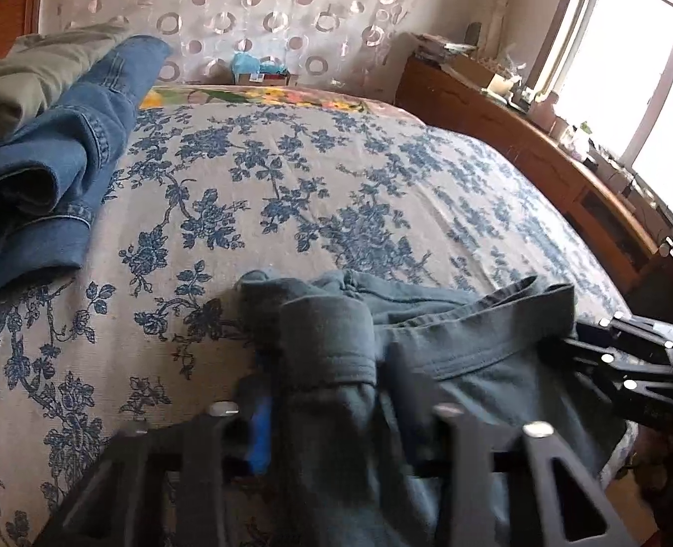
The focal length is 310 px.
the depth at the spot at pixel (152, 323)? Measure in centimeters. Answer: I'd estimate 12.0 cm.
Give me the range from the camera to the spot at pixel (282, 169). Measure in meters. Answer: 0.225 m from the camera.
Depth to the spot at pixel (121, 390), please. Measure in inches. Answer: Close to 3.8 in.
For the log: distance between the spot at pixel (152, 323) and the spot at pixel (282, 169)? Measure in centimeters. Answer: I get 15.2 cm.
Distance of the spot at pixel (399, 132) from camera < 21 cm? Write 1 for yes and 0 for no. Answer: 0
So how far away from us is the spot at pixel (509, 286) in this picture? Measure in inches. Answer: About 7.2 in from the camera.
